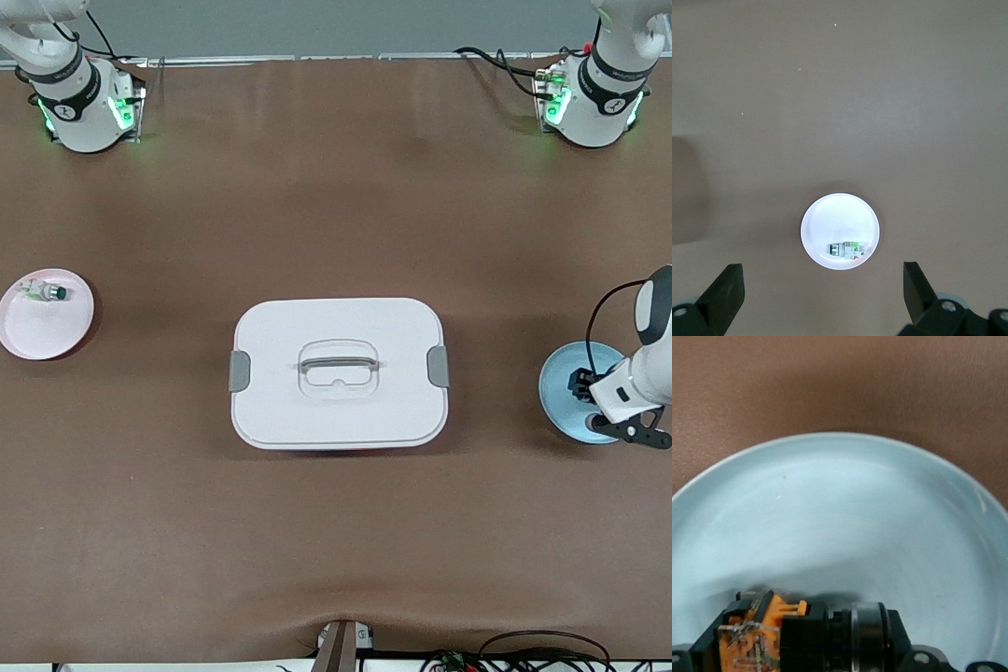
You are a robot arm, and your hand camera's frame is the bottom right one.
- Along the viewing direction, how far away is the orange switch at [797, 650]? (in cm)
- About 11.9 cm.
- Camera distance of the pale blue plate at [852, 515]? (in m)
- About 0.146 m.
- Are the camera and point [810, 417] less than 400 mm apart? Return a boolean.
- True
